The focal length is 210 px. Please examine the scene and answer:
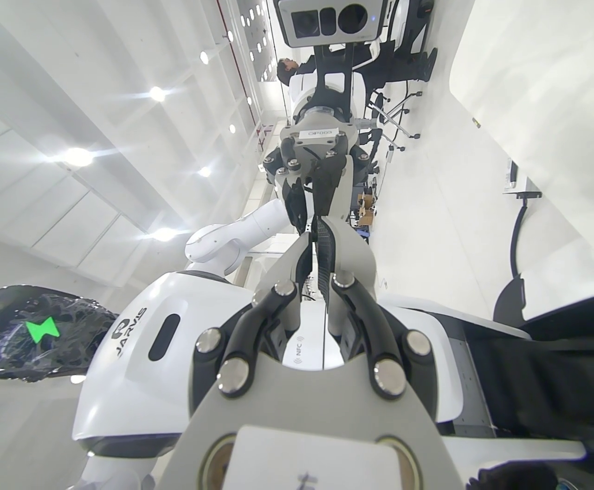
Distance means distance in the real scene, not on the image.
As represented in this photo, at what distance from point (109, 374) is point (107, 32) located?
5125 millimetres

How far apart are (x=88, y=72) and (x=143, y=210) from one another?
2106 millimetres

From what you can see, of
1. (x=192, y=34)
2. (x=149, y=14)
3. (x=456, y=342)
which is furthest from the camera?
(x=192, y=34)

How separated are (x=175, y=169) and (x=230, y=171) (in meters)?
1.535

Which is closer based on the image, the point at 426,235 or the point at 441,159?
the point at 441,159

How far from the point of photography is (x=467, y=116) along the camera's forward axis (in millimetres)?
1493

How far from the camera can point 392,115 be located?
3.096m

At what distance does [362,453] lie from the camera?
0.148ft

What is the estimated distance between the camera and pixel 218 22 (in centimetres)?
498.6

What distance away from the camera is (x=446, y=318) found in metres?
0.438

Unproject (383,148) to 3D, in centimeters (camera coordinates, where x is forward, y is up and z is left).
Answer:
(381.4, 148.8, -127.0)

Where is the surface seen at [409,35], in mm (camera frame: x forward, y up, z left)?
(2169, 2024, -991)

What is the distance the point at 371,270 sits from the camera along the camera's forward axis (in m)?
0.095

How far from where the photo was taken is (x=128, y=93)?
345.4 centimetres

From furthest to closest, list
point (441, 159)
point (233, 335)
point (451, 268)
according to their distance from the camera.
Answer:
point (441, 159)
point (451, 268)
point (233, 335)

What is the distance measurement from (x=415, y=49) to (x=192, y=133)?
173.12 inches

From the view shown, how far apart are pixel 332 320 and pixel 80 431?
1.582 feet

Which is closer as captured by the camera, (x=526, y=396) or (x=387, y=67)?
(x=526, y=396)

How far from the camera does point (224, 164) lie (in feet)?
17.897

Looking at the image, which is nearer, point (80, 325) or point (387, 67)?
point (80, 325)

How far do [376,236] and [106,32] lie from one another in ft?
18.153

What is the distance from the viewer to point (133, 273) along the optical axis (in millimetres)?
3764

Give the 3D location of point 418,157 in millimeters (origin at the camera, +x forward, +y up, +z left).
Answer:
(2319, 811, -1169)
